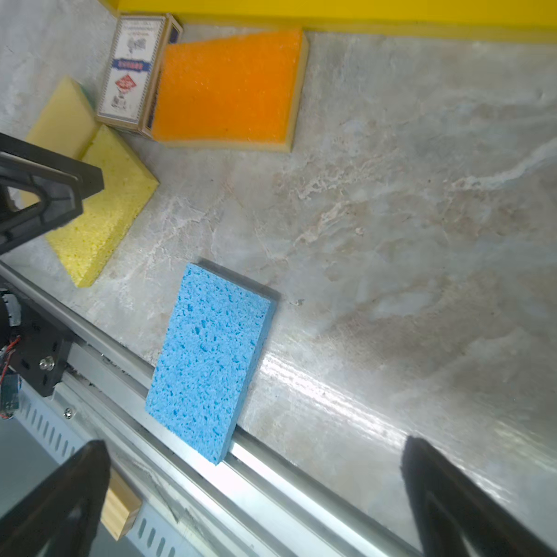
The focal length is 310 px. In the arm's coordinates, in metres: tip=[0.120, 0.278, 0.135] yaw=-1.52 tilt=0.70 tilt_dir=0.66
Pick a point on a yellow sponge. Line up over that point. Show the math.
Yellow sponge: at (106, 207)
Spot straight below the gripper: (333, 375)
Gap right in the picture ≈ -0.190 m
Gap up in the picture ≈ 0.125 m
Picture right, in the arm's axes = (cos(yaw), sin(yaw)) = (cos(-1.52), sin(-1.52)) = (0.051, -0.999)
Picture up, in the arm's axes = (-sin(yaw), cos(yaw)) = (0.999, 0.051)
Move = gap right × picture right + gap up × picture up = -0.190 × (0.051, -0.999) + 0.125 × (0.999, 0.051) = (0.115, 0.196) m
Goal = tip + move = (0.120, 0.278) + (0.115, 0.196) = (0.235, 0.474) m
Distance to move = √(0.115² + 0.196²) = 0.227 m
Lined up before the move (within 0.02 m)? 0.227 ≥ 0.02, so no
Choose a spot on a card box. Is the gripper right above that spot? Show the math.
Card box: at (132, 74)
Spot straight below the gripper: (333, 375)
Gap right in the picture ≈ -0.155 m
Gap up in the picture ≈ 0.225 m
Picture right, in the arm's axes = (cos(yaw), sin(yaw)) = (cos(-1.52), sin(-1.52)) = (0.051, -0.999)
Picture up, in the arm's axes = (-sin(yaw), cos(yaw)) = (0.999, 0.051)
Move = gap right × picture right + gap up × picture up = -0.155 × (0.051, -0.999) + 0.225 × (0.999, 0.051) = (0.217, 0.166) m
Goal = tip + move = (0.120, 0.278) + (0.217, 0.166) = (0.337, 0.444) m
Distance to move = √(0.217² + 0.166²) = 0.273 m
Lined up (within 0.02 m)? 0.273 ≥ 0.02, so no
